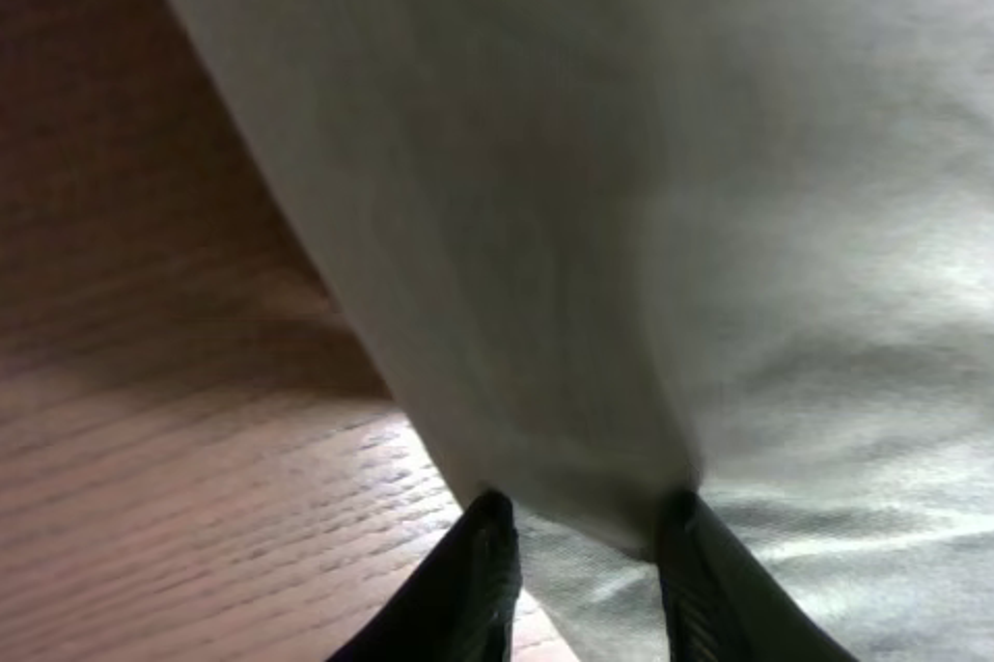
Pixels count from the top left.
- What is the projected distance from the fingertips to the white garment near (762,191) along the approach direction?
- about 2.9 centimetres
- What is the lateral distance, with direction, from the gripper tips to the white garment?
- right 2.7 centimetres
- Would you say the end effector should go up or down, in its camera view, to point directly at the white garment?
- up
